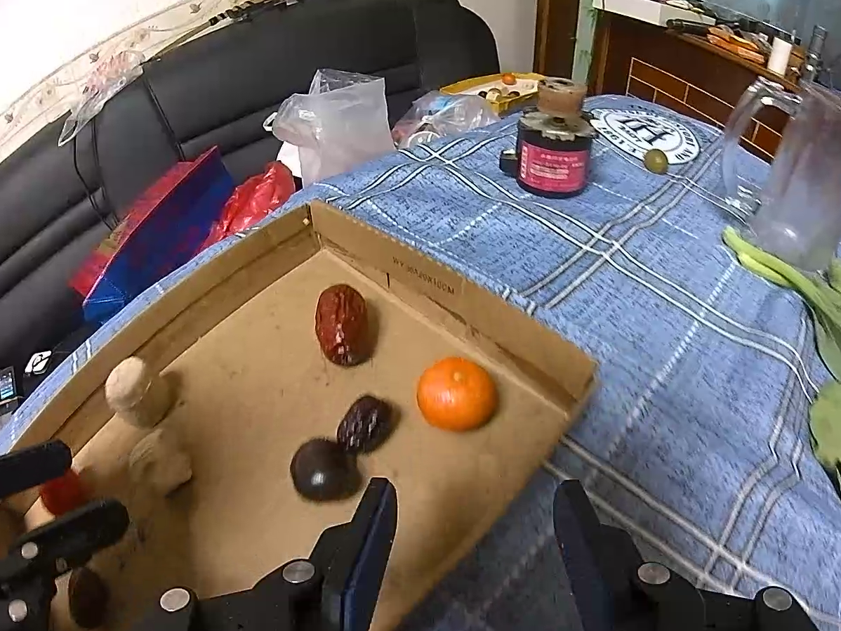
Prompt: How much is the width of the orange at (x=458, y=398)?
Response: 33 mm.

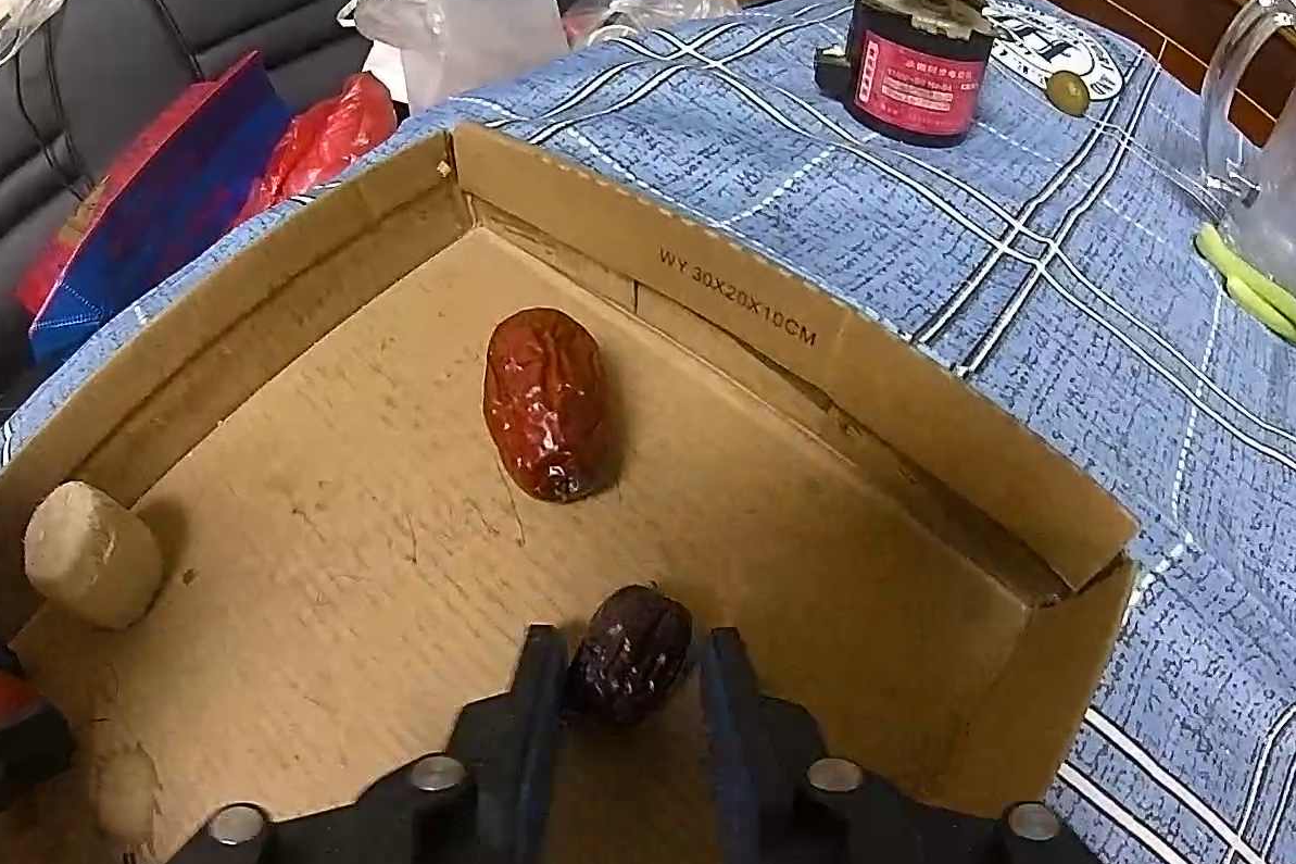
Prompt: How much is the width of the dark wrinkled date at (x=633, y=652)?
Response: 18 mm.

